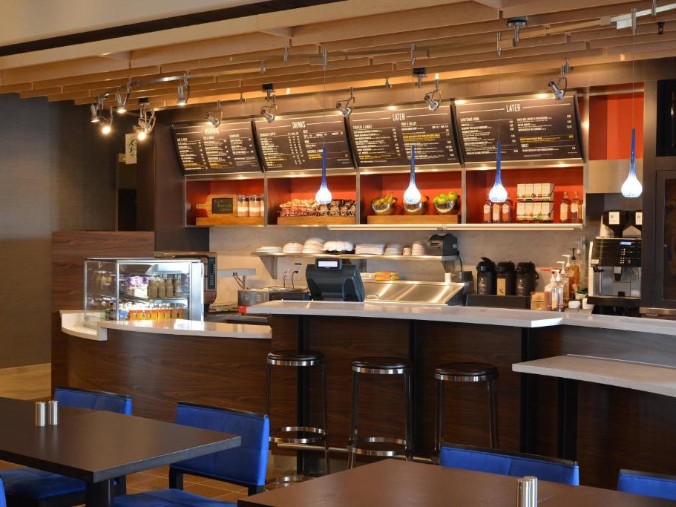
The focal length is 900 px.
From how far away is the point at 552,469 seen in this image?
2.56m

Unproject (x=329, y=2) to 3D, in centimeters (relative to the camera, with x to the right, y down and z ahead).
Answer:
(-5, -138, 496)

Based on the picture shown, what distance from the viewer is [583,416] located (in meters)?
4.34

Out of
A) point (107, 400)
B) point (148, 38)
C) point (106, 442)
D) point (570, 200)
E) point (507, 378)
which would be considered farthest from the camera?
point (570, 200)

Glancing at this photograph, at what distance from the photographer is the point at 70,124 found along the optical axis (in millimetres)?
9427

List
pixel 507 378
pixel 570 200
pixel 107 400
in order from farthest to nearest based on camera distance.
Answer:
pixel 570 200 → pixel 507 378 → pixel 107 400

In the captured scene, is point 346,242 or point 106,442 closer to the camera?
point 106,442

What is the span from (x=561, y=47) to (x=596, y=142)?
4.27 ft

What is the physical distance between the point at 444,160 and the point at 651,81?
173 centimetres

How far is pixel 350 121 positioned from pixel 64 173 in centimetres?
339

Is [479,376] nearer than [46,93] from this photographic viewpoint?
Yes

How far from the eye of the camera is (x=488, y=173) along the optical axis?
7.55 metres

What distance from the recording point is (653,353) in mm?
4061

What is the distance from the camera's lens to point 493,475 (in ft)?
8.12

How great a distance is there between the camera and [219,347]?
217 inches

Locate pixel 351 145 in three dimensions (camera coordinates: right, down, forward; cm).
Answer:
(12, -93, 783)

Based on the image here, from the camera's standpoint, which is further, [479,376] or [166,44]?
[166,44]

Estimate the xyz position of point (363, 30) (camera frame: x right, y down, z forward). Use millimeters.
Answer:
(150, -1285, 5218)

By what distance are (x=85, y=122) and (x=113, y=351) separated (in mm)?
4248

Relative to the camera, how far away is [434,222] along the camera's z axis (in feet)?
24.8

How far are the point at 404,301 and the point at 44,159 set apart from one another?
4131 millimetres

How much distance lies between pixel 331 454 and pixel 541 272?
2898 millimetres

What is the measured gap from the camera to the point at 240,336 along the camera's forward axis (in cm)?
543
